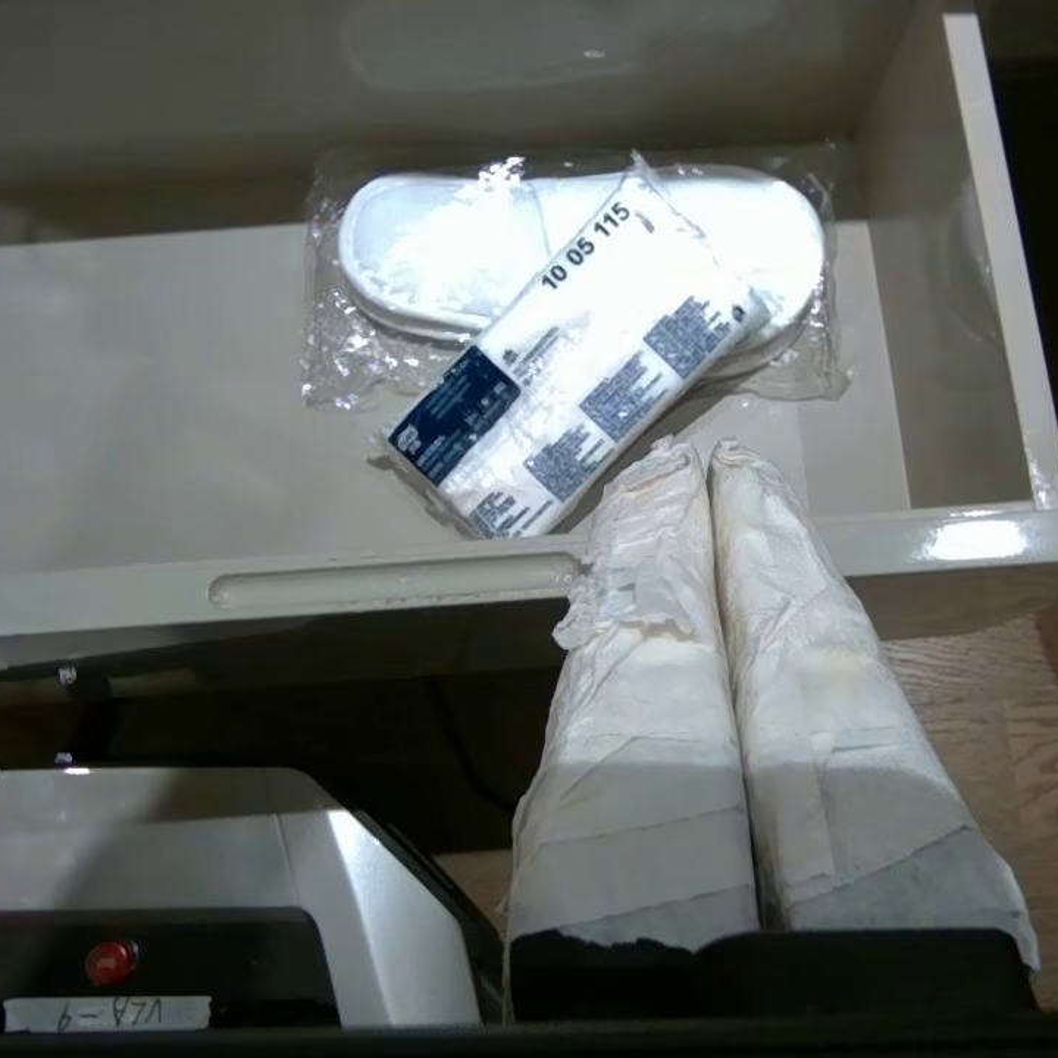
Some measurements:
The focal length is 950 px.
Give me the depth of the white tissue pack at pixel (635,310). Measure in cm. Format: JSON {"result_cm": 48.4}
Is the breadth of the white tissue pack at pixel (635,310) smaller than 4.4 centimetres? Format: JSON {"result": false}
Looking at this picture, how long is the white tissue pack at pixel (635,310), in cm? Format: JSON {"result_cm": 19.3}
